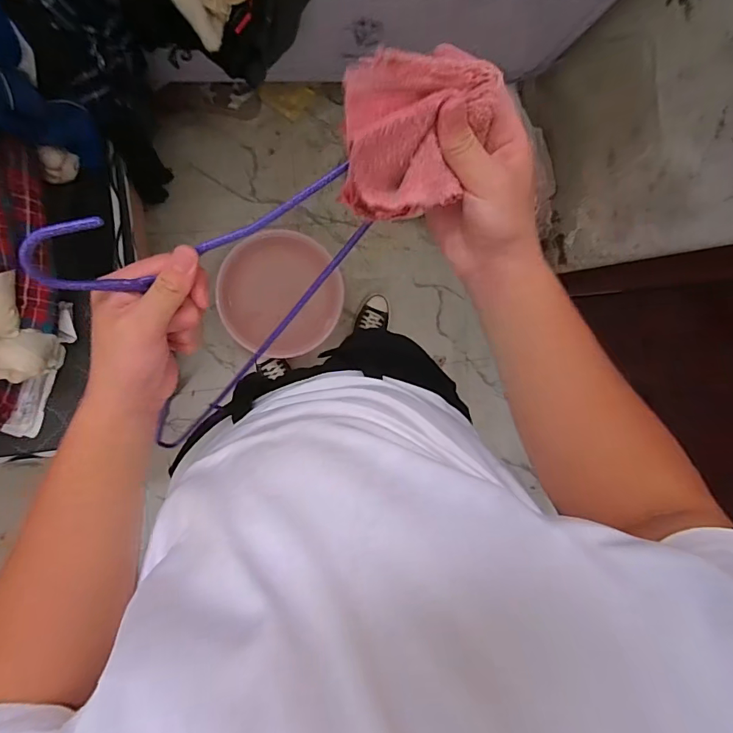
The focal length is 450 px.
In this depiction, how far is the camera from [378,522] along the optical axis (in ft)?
0.84

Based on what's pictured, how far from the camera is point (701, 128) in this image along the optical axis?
0.96 metres

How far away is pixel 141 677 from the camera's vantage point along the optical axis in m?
0.20

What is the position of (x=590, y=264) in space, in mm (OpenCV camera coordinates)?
(615, -287, 1314)

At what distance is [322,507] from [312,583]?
0.05 m

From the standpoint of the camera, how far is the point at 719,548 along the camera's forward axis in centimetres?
29.9

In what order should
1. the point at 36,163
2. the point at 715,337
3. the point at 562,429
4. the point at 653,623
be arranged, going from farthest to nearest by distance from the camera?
the point at 715,337 > the point at 36,163 > the point at 562,429 > the point at 653,623

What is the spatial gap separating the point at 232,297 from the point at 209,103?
542mm

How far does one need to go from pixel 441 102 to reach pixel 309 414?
0.24 m

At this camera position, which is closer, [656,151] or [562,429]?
[562,429]

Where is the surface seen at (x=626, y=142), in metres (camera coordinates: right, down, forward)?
(0.614, -0.538, 1.124)

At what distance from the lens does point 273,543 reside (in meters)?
0.26

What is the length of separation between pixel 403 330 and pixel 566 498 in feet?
3.54

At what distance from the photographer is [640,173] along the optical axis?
1105 millimetres

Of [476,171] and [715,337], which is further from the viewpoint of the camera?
[715,337]

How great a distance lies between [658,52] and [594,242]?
0.43 m

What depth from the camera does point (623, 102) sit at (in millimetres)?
1105

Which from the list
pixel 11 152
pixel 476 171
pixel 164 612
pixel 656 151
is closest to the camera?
pixel 164 612

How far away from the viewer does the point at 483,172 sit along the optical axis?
0.30 meters

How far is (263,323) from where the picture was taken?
4.394 feet

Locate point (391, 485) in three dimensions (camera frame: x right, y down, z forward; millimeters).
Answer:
(13, 72, 281)

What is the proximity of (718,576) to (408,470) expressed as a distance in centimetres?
15.3

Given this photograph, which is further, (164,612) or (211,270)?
(211,270)
